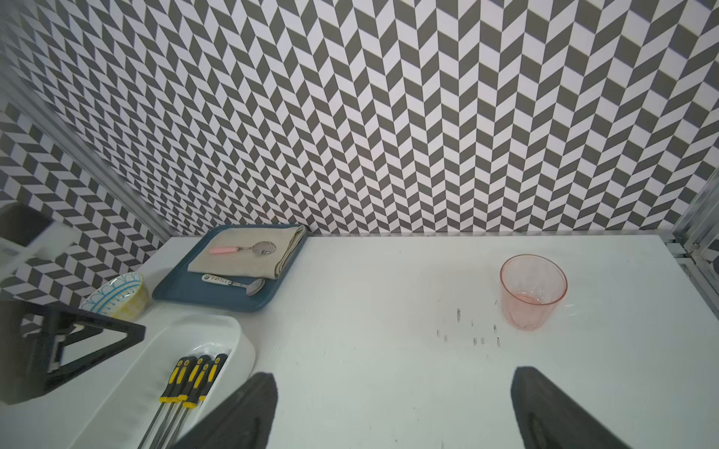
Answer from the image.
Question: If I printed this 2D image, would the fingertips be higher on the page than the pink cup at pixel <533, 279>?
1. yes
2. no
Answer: 2.

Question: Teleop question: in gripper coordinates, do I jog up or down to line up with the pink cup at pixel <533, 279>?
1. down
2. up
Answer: 1.

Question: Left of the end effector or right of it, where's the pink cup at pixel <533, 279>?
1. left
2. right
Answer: 2.

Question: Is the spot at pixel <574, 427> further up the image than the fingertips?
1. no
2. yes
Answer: 1.

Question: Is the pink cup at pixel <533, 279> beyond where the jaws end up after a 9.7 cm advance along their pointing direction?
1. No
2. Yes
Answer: 2.

